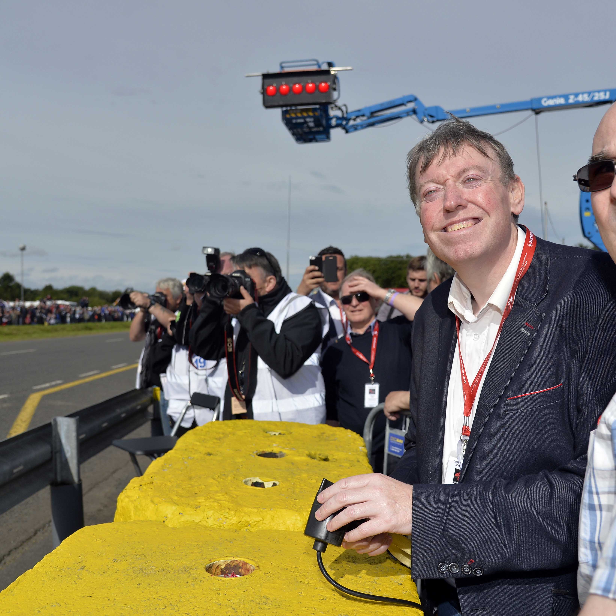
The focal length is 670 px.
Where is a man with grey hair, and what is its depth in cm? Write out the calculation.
Pixel: (494, 394)
Endpoints: (479, 612), (502, 146)
Span in pixels = √((502 − 479)² + (612 − 146)²) = 467 px
Actual span ≈ 75.7 cm
Distance = focal length × actual span / span in pixels = 670 × 75.7 / 467 = 108.6 cm
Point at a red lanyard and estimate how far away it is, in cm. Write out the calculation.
Pixel: (486, 361)
Endpoints: (462, 440), (530, 229)
Span in pixels = √((530 − 462)² + (440 − 229)²) = 222 px
Actual span ≈ 41.4 cm
Distance = focal length × actual span / span in pixels = 670 × 41.4 / 222 = 124.9 cm
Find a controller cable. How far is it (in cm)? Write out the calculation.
Pixel: (355, 592)
Endpoints: (315, 560), (424, 612)
Span in pixels = √((424 − 315)² + (612 − 560)²) = 121 px
Actual span ≈ 18.1 cm
Distance = focal length × actual span / span in pixels = 670 × 18.1 / 121 = 100.2 cm
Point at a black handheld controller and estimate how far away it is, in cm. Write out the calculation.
Pixel: (320, 526)
Endpoints: (322, 480), (325, 550)
Span in pixels = √((325 − 322)² + (550 − 480)²) = 70 px
Actual span ≈ 10.4 cm
Distance = focal length × actual span / span in pixels = 670 × 10.4 / 70 = 99.5 cm
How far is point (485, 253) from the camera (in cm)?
129.4
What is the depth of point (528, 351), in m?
1.10
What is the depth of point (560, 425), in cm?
105.8
